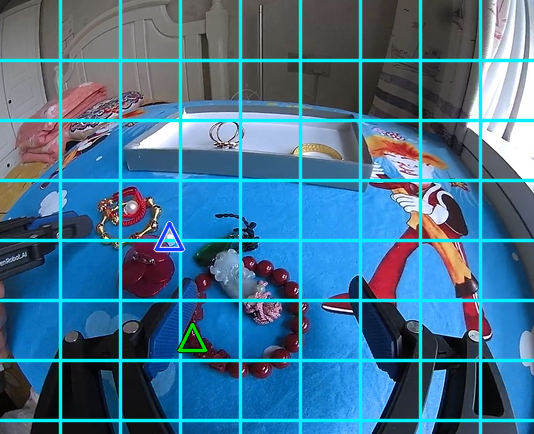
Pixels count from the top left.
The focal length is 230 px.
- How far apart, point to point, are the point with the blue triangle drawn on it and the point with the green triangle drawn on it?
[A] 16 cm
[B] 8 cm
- B
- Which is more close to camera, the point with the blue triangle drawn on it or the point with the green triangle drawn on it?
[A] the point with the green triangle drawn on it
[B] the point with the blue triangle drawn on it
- A
